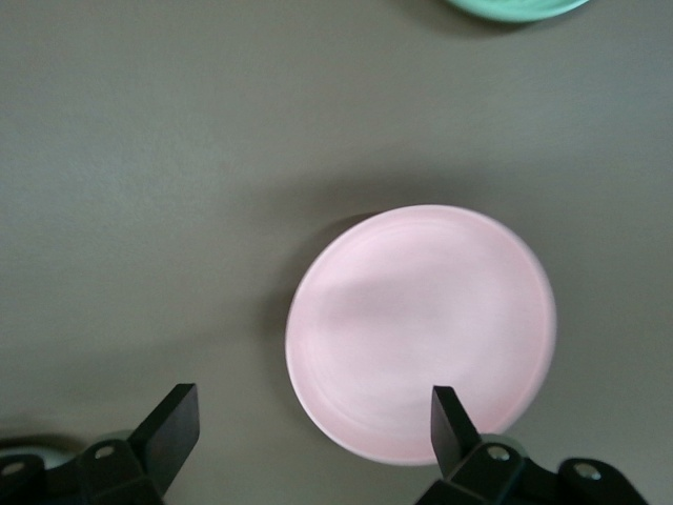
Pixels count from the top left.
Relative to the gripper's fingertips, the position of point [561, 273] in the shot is higher.
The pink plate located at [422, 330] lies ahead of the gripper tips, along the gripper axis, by 16 centimetres.
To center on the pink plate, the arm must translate right.
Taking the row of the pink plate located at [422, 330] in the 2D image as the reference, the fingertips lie below it.
